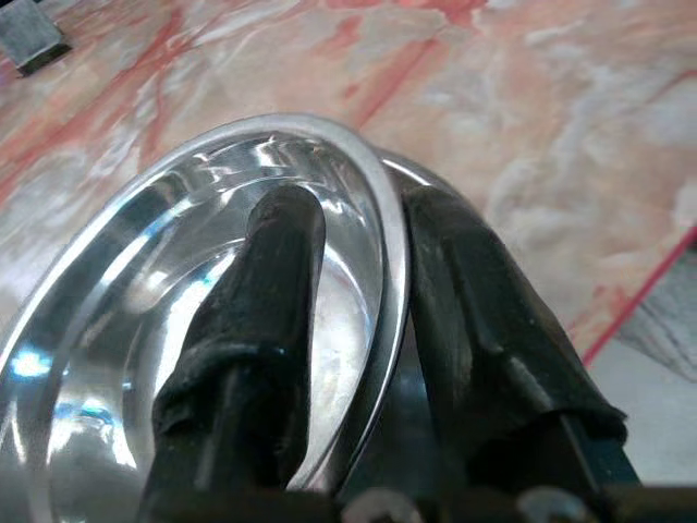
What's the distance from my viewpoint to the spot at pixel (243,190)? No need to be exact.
16 cm, roughly.
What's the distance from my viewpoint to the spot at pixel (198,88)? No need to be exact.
33 cm, roughly.
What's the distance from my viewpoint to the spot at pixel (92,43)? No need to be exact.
51 cm, roughly.
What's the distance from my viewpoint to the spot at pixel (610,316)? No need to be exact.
14 cm, roughly.
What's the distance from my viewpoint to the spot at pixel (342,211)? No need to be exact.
13 cm, roughly.
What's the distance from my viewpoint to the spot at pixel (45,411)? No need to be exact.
15 cm, roughly.
